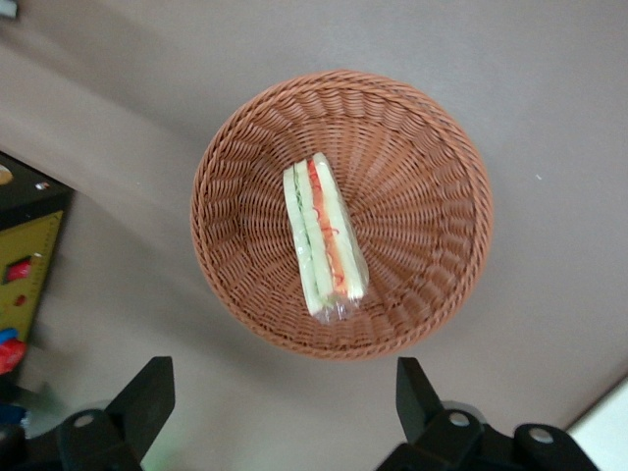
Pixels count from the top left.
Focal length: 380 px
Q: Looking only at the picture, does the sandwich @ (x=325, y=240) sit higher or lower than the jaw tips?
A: Higher
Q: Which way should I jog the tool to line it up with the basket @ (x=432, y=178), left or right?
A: Right
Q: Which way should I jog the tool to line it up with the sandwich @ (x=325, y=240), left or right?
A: Right
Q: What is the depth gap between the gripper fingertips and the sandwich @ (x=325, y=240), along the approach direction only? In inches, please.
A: About 6.9 inches
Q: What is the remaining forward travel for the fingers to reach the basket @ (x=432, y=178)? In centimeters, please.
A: About 24.1 centimeters
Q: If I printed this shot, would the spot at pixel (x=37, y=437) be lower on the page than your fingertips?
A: Yes
